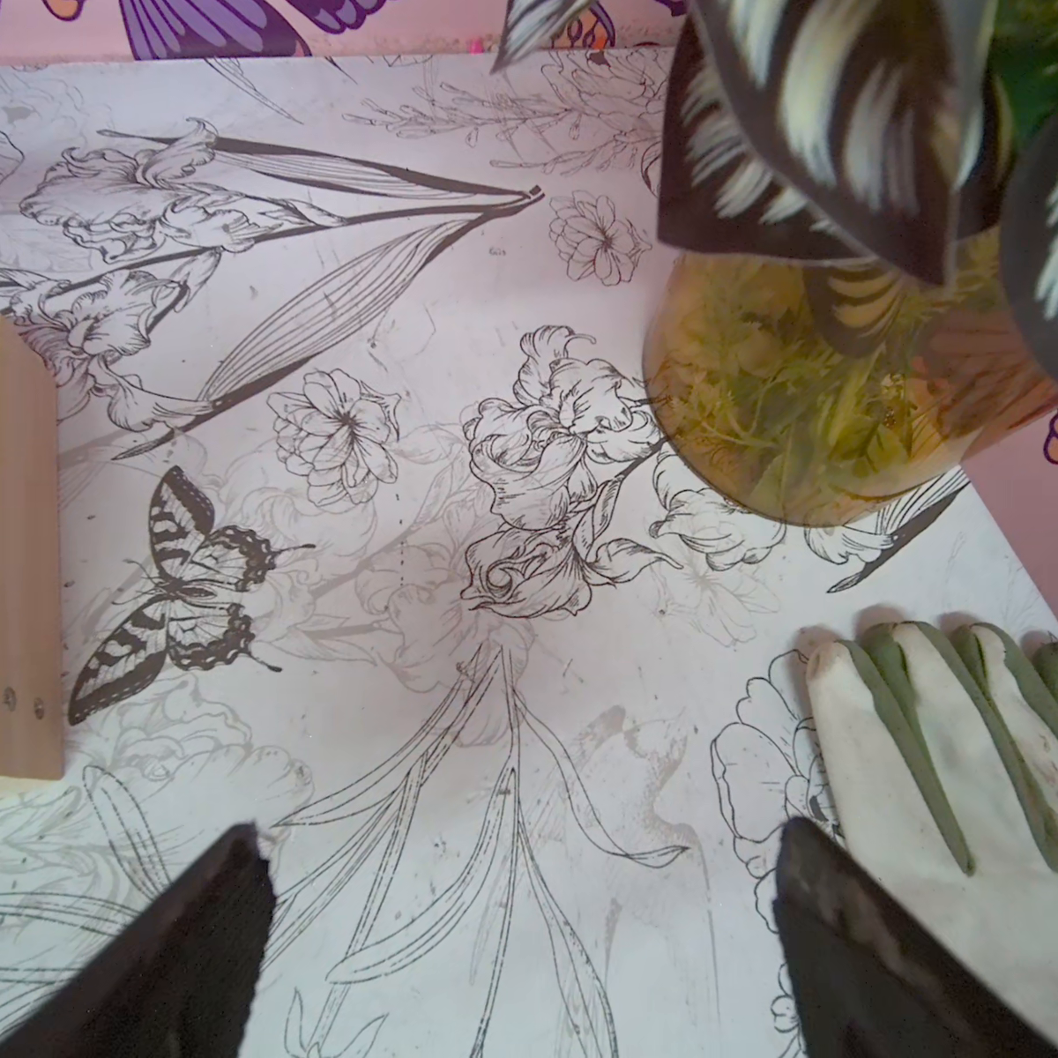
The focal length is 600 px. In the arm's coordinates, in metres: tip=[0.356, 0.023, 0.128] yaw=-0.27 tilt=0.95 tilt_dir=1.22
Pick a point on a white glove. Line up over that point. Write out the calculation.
White glove: at (1017, 824)
Where the gripper would land: (476, 856)
Gap right in the picture ≈ 0.199 m
Gap up in the picture ≈ 0.012 m
Picture right, in the arm's axes = (cos(yaw), sin(yaw)) = (cos(-0.27), sin(-0.27)) = (0.964, -0.267)
Picture up, in the arm's axes = (-sin(yaw), cos(yaw)) = (0.267, 0.964)
Move = gap right · picture right + gap up · picture up = 0.199 · (0.964, -0.267) + 0.012 · (0.267, 0.964) = (0.195, -0.042) m
New position = tip + move = (0.356, 0.023) + (0.195, -0.042) = (0.551, -0.019) m
Length of the move = √(0.195² + (-0.042)²) = 0.199 m
Lined up before moving (within 0.02 m)? 0.199 ≥ 0.02, so no
